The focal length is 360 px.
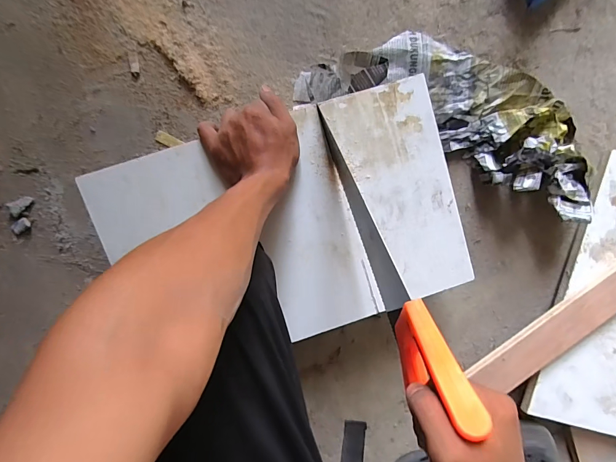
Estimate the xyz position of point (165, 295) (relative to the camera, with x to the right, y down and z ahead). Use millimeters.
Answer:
(-77, 35, 191)

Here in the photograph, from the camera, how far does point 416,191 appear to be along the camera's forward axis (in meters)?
0.45

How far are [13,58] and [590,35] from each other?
812 millimetres

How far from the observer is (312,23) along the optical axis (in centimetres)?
49.1

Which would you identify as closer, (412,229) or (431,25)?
(412,229)

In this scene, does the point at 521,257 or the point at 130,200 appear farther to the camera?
the point at 521,257

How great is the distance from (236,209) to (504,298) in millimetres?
487

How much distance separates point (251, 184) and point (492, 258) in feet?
1.39

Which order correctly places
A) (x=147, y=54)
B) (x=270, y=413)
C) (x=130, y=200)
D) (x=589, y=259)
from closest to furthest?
(x=270, y=413) → (x=130, y=200) → (x=147, y=54) → (x=589, y=259)

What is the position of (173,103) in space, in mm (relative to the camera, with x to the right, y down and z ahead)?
(-187, -177, 492)

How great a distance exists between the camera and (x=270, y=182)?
35.3 centimetres

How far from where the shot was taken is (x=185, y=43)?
0.48 metres

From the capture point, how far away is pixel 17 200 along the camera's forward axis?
489 mm

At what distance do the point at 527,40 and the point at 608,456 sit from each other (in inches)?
27.51

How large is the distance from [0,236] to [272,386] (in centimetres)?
45.9

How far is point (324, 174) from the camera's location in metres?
0.43

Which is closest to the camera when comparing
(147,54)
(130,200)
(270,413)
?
(270,413)

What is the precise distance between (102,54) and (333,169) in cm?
35.0

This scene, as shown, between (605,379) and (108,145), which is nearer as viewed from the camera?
(108,145)

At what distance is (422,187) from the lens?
446 mm

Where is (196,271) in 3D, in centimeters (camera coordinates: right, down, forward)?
(-6.7, 2.4, 21.5)

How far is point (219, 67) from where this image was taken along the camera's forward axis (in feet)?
1.61

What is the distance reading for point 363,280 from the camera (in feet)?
1.48
